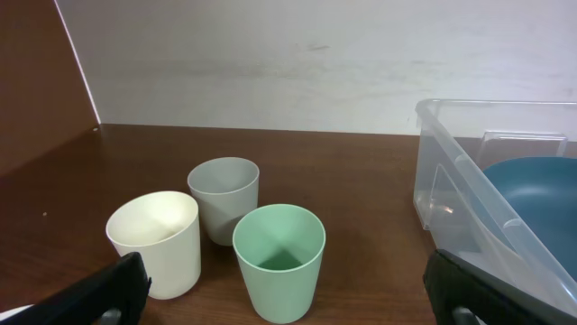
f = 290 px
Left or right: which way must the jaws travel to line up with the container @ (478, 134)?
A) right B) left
A) right
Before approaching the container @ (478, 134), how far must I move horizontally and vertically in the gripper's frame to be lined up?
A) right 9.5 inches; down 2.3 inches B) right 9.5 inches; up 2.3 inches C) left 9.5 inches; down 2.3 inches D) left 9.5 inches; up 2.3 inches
A) right 9.5 inches; down 2.3 inches
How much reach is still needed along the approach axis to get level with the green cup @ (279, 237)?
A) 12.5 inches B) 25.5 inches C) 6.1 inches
C) 6.1 inches
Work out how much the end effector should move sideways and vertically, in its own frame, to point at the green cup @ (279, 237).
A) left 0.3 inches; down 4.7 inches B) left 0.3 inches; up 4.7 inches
A) left 0.3 inches; down 4.7 inches
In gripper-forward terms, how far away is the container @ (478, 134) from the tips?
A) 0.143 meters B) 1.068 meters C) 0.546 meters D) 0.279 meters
D) 0.279 meters
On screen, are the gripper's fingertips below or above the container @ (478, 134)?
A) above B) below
B) below
